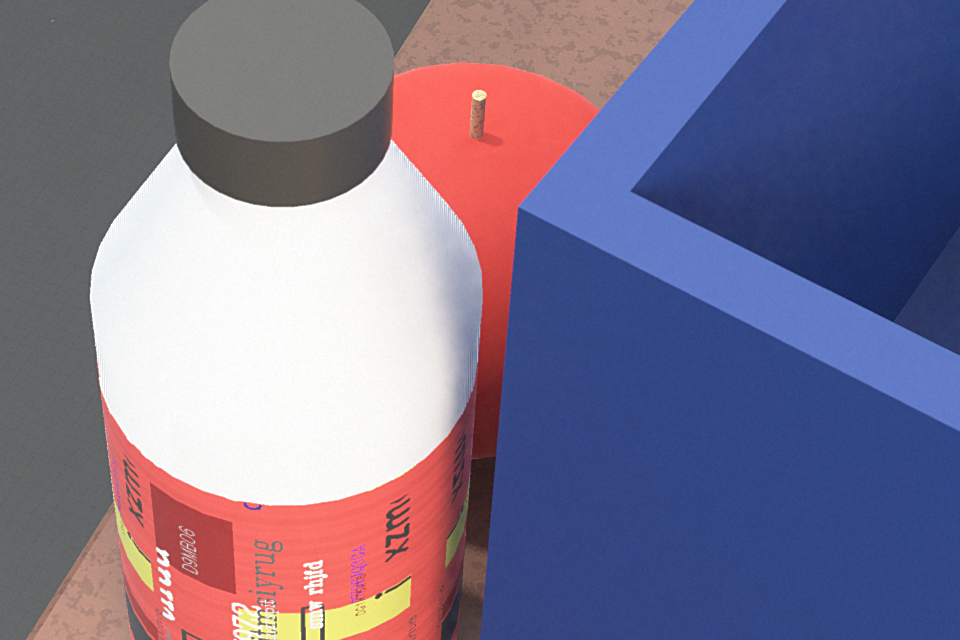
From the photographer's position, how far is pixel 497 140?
443 millimetres

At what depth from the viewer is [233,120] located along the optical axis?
1.069 ft

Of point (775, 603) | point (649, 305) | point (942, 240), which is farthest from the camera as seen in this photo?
point (942, 240)

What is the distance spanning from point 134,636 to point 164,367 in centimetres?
8.9

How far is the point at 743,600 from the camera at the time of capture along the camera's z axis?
33.0cm

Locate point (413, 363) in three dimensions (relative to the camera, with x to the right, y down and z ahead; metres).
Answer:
(-0.009, 0.006, 0.355)

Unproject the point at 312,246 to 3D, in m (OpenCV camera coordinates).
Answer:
(-0.023, -0.010, 0.341)

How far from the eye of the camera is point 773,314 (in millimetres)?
291

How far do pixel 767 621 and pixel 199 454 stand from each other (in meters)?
0.086

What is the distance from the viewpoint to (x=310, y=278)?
343 mm

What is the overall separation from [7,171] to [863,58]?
1.280m

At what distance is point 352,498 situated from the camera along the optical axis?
1.202 ft

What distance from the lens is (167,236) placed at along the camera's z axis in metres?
0.348

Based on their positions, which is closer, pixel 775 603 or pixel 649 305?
pixel 649 305

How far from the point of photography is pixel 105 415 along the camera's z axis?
1.247ft

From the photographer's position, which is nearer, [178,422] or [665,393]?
[665,393]
